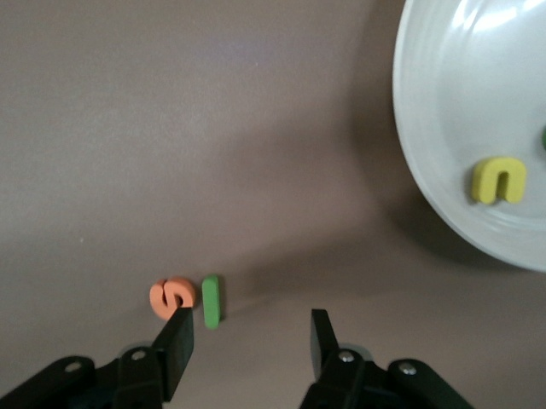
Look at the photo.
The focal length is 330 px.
- Please compute the straight-line distance between the spot at pixel (155, 223) and the spot at pixel (8, 137). Measure in centimetres.
- 9.4cm
- Give the depth of the spot at pixel (301, 359) relative to the camera. Measure in centimetres.
- 21.2cm
- So how far away from us is the beige plate at pixel (436, 179) in this picture? Measure in centimetres. If something is missing from the image, reply 'NOT_FOUND'.
- 16.6cm
